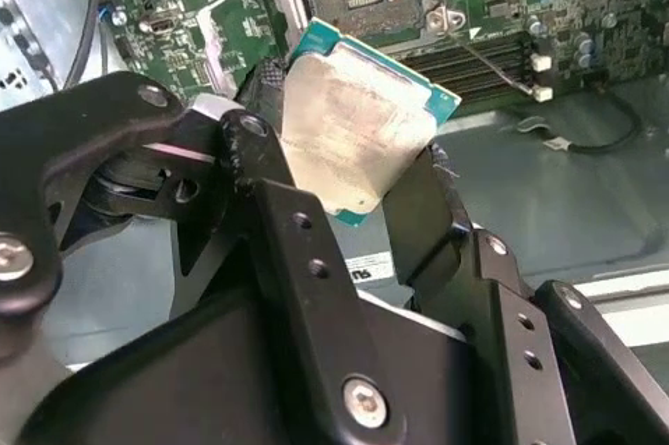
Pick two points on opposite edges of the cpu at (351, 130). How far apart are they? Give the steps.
Real span ≈ 4.0 cm
Edges: (282, 91), (409, 163)
Apparent span = √((409 − 282)² + (163 − 91)²) = 146 px
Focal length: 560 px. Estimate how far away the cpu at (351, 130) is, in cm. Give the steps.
Depth = focal length × real span ÷ apparent span = 560 × 4.0 ÷ 146 = 15.3 cm
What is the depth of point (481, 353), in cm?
8.7
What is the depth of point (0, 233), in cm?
6.3
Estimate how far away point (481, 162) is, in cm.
31.0
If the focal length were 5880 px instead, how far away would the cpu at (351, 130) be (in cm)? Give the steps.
Depth = focal length × real span ÷ apparent span = 5880 × 4.0 ÷ 146 = 161.1 cm
